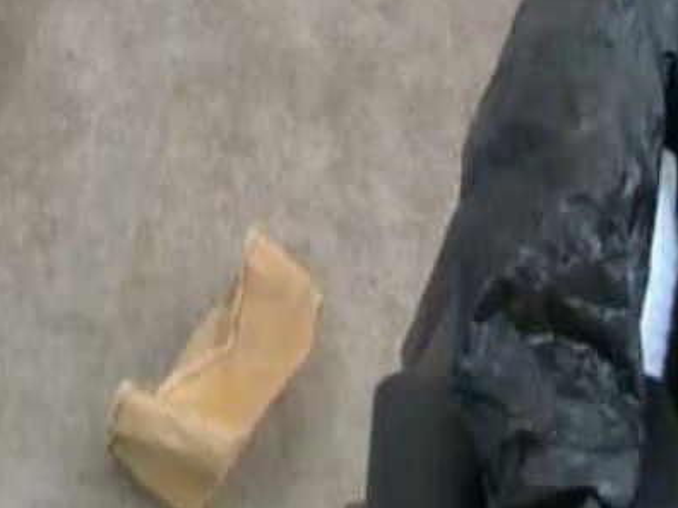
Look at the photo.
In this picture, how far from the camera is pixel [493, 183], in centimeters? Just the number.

12.2

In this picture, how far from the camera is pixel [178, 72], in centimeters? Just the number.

84.2

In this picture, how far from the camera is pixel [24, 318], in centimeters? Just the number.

64.3

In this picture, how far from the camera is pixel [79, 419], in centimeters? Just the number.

60.6

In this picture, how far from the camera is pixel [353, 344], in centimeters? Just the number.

70.6

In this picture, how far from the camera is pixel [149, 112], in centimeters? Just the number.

80.1

